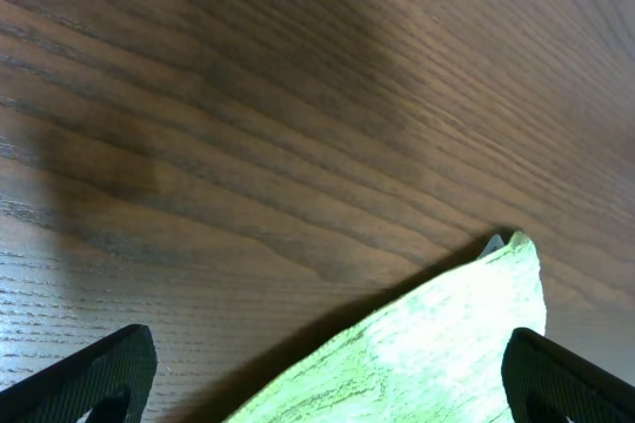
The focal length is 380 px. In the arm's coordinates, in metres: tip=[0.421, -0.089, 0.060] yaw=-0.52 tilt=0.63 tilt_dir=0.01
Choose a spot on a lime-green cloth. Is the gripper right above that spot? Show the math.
Lime-green cloth: at (407, 369)
Going straight down, the gripper lands at: (230, 273)
Error right in the picture ≈ 0.096 m
Error up in the picture ≈ -0.069 m
Picture right, in the arm's axes = (cos(yaw), sin(yaw)) = (cos(-0.52), sin(-0.52)) = (0.868, -0.497)
Picture up, in the arm's axes = (-sin(yaw), cos(yaw)) = (0.497, 0.868)
Move = error right × picture right + error up × picture up = 0.096 × (0.868, -0.497) + (-0.069) × (0.497, 0.868) = (0.049, -0.108) m
New position = tip + move = (0.421, -0.089) + (0.049, -0.108) = (0.470, -0.197) m
Length of the move = √(0.049² + (-0.108)²) = 0.119 m
Lined up (within 0.02 m)? 0.119 ≥ 0.02, so no
